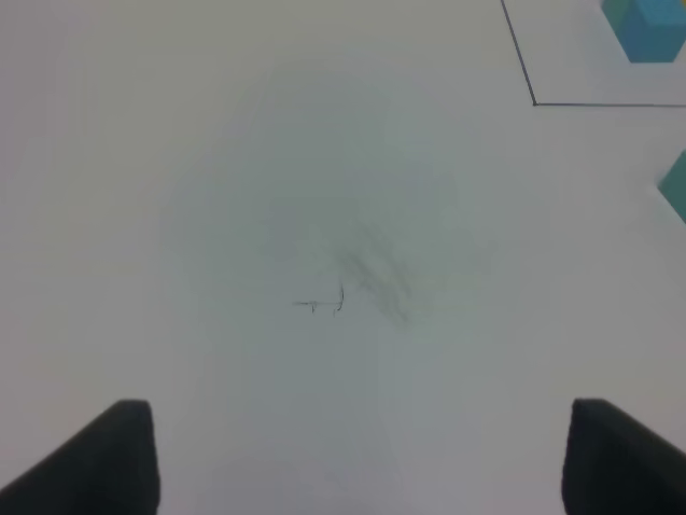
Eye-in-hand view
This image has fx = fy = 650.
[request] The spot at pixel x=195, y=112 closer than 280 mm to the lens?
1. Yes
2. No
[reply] 2
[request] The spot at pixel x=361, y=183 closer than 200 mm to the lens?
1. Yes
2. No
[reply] 2
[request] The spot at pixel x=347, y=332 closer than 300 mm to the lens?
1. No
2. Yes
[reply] 1
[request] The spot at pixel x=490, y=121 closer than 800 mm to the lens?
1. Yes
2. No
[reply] 1
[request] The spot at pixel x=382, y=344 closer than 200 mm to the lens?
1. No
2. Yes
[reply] 1
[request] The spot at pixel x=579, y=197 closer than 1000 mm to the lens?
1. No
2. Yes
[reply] 2
